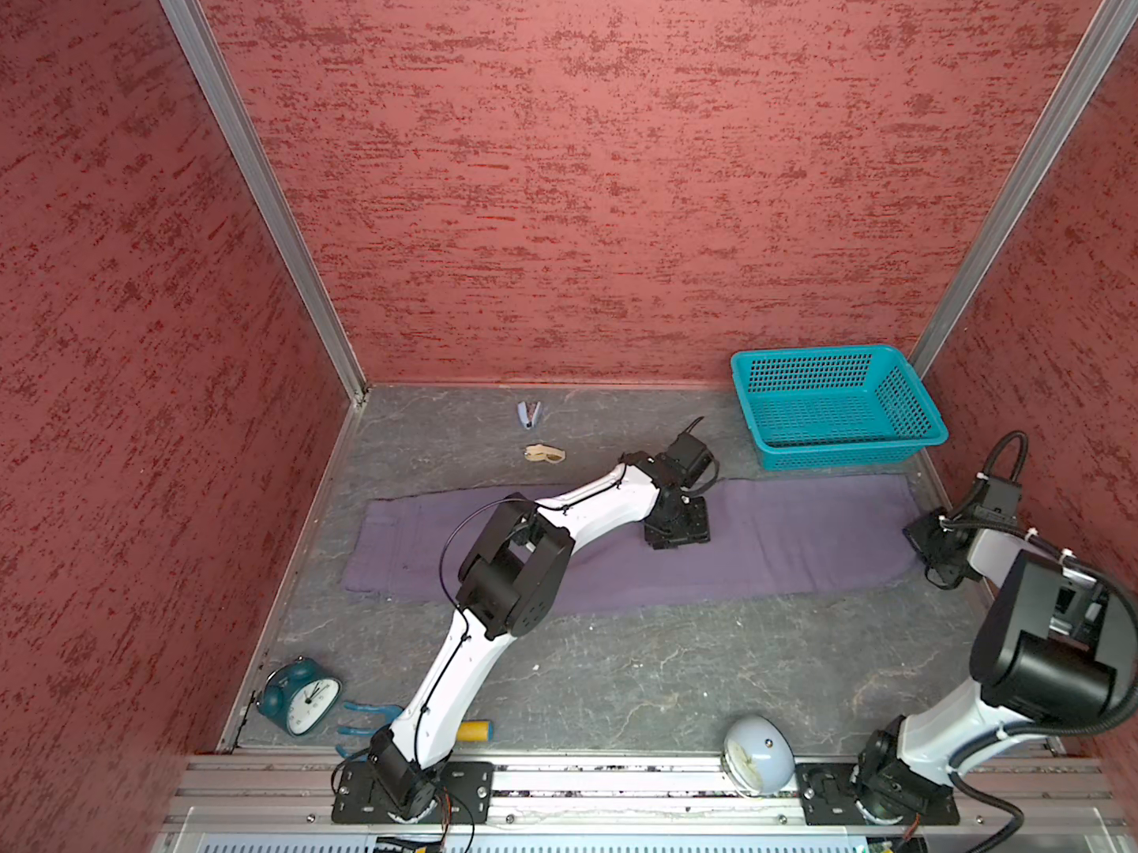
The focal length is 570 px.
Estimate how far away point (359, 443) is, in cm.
114.8
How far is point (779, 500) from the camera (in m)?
1.07
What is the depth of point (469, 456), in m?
1.12
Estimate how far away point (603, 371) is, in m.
1.25
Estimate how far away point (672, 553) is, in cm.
96.5
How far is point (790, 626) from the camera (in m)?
0.91
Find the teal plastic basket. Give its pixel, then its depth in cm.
(835, 403), 121.4 cm
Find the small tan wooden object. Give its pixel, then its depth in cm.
(538, 452), 110.4 cm
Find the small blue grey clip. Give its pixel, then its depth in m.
(527, 411), 1.171 m
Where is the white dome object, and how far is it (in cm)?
(756, 749), 71.6 cm
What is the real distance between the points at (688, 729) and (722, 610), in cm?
19.2
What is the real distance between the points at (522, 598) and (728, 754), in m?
0.40
